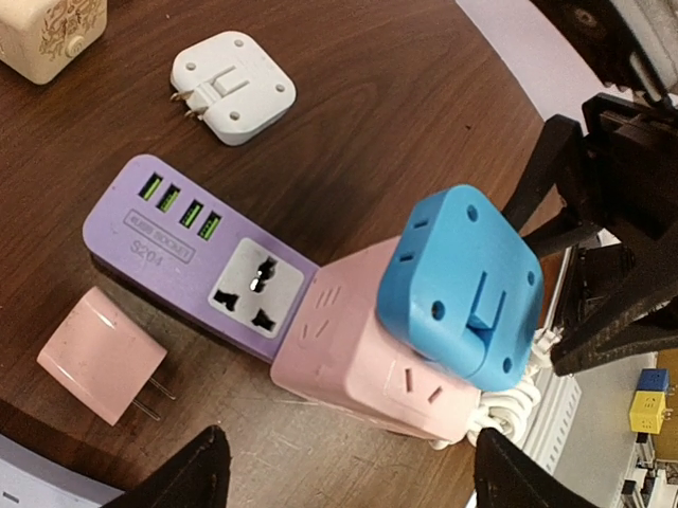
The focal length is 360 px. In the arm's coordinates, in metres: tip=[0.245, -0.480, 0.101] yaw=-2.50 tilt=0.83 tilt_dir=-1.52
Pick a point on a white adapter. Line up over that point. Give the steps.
White adapter: at (231, 85)
Going straight down, the gripper lands at: (258, 402)
Error right in the image ≈ -0.035 m
Error up in the image ≈ 0.165 m
Image right, in the arm's axes = (cos(yaw), sin(yaw)) = (cos(-2.50), sin(-2.50)) = (-0.801, -0.598)
Image up, in the arm's axes = (-sin(yaw), cos(yaw)) = (0.598, -0.801)
Move = error right × image right + error up × image up = -0.035 × (-0.801, -0.598) + 0.165 × (0.598, -0.801) = (0.127, -0.111) m
Goal = tip + move = (0.245, -0.480) + (0.127, -0.111) = (0.372, -0.591) m
Distance to move = √(0.127² + (-0.111)²) = 0.169 m
Lined up before the move (within 0.02 m)? 0.169 ≥ 0.02, so no
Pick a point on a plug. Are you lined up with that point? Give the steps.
Plug: at (460, 298)
Going straight down, the gripper lands at: (258, 402)
Error right in the image ≈ 0.027 m
Error up in the image ≈ 0.044 m
Image right, in the arm's axes = (cos(yaw), sin(yaw)) = (cos(-2.50), sin(-2.50)) = (-0.801, -0.598)
Image up, in the arm's axes = (-sin(yaw), cos(yaw)) = (0.598, -0.801)
Move = error right × image right + error up × image up = 0.027 × (-0.801, -0.598) + 0.044 × (0.598, -0.801) = (0.005, -0.051) m
Goal = tip + move = (0.245, -0.480) + (0.005, -0.051) = (0.250, -0.531) m
Distance to move = √(0.005² + (-0.051)²) = 0.051 m
Lined up (within 0.02 m)? 0.051 ≥ 0.02, so no
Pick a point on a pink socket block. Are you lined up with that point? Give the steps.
Pink socket block: at (100, 355)
Going straight down, the gripper lands at: (258, 402)
Error right in the image ≈ -0.077 m
Error up in the image ≈ 0.021 m
Image right, in the arm's axes = (cos(yaw), sin(yaw)) = (cos(-2.50), sin(-2.50)) = (-0.801, -0.598)
Image up, in the arm's axes = (-sin(yaw), cos(yaw)) = (0.598, -0.801)
Move = error right × image right + error up × image up = -0.077 × (-0.801, -0.598) + 0.021 × (0.598, -0.801) = (0.074, 0.029) m
Goal = tip + move = (0.245, -0.480) + (0.074, 0.029) = (0.319, -0.451) m
Distance to move = √(0.074² + 0.029²) = 0.079 m
Lined up (within 0.02 m)? 0.079 ≥ 0.02, so no
